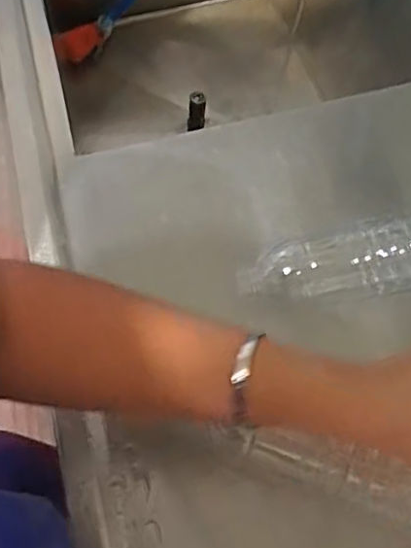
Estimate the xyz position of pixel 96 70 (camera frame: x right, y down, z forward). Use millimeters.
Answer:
(-209, -391, 1102)

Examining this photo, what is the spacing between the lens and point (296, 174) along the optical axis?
1.889ft

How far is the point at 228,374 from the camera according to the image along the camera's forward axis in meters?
0.356

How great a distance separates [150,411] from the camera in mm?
367

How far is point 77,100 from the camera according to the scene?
113.2 centimetres

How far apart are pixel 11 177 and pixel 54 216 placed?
37.4 cm

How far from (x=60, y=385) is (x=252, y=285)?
20.6cm

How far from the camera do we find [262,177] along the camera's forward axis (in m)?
0.578

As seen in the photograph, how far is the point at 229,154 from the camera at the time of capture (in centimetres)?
58.5

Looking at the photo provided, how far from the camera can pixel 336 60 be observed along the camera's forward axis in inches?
46.65

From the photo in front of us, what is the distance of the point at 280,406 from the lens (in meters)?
0.354

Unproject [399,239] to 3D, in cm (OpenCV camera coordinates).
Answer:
(15.4, -3.2, 51.3)

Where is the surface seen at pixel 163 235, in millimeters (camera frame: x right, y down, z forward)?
(-40, -39, 569)

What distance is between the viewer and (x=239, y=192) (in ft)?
1.886
